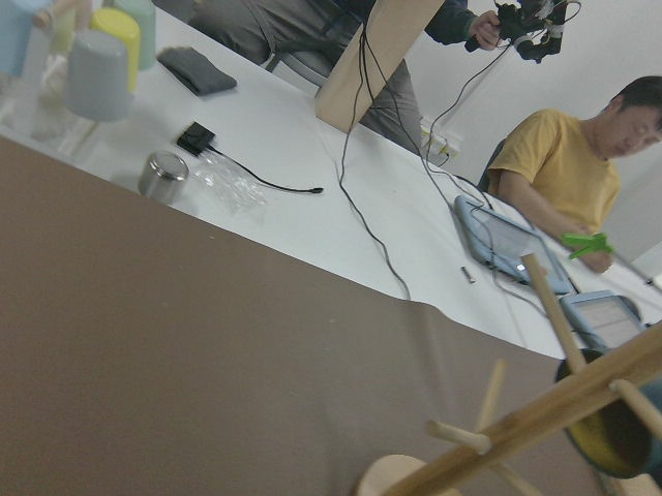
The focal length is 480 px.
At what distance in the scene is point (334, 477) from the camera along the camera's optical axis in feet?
1.38

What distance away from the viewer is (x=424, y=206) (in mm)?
1108

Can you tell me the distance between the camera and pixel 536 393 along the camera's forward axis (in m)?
0.67

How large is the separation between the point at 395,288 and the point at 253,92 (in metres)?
0.51

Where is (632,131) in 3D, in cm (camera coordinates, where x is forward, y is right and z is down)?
(142.6, 89.5, -35.5)

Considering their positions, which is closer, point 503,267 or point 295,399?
point 295,399

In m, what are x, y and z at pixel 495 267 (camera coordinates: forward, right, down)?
(1.064, 0.363, 0.036)

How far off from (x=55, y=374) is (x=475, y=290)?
79.9 centimetres

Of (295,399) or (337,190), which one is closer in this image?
(295,399)

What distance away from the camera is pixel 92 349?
379 millimetres

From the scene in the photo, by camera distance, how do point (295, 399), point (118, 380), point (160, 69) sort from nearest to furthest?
1. point (118, 380)
2. point (295, 399)
3. point (160, 69)

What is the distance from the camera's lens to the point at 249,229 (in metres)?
0.71

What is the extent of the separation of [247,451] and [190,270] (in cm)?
18.5

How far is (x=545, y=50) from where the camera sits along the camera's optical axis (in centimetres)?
106.9

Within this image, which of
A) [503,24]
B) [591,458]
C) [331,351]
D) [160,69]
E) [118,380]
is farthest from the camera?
[503,24]

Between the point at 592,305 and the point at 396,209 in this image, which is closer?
the point at 396,209

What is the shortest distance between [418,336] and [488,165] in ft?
3.67

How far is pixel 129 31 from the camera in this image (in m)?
0.57

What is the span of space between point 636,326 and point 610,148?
1.946ft

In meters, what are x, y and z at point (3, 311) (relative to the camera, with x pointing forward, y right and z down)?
(0.361, -0.247, 0.046)

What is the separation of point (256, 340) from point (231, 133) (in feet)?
1.61

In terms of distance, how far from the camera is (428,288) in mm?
886

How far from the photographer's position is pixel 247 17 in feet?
3.98
